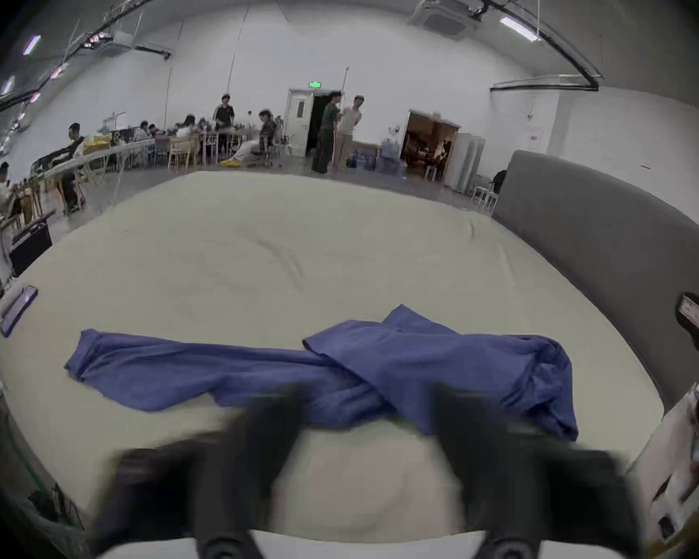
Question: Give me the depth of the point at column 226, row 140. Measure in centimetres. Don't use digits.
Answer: Four hundred twenty-two centimetres.

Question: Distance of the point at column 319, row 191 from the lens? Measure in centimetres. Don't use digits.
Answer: One hundred two centimetres.

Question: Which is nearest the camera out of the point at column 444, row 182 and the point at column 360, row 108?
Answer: The point at column 360, row 108.

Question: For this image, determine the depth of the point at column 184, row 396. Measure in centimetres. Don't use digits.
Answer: Twenty centimetres.

